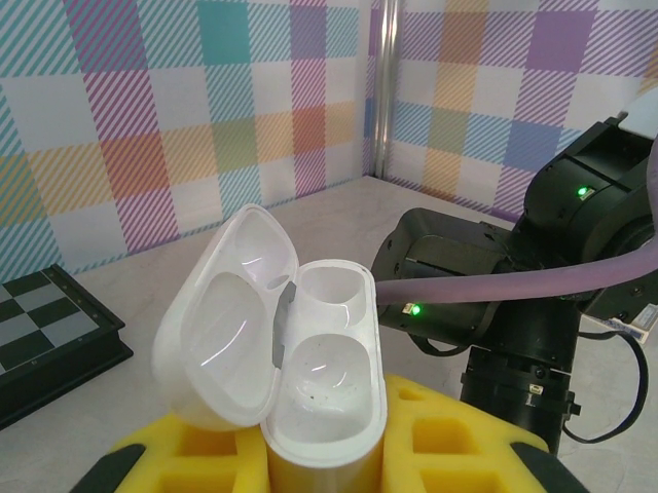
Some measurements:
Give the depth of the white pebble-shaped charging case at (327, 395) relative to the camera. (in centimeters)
7.2 centimetres
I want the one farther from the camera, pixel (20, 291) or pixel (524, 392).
Pixel (20, 291)
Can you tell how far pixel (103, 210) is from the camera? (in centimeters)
59.3 centimetres
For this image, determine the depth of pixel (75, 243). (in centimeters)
58.2 centimetres
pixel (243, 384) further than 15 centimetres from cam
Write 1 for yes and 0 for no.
0
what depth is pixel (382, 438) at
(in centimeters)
6.3 centimetres
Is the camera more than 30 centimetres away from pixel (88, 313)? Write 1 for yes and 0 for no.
1
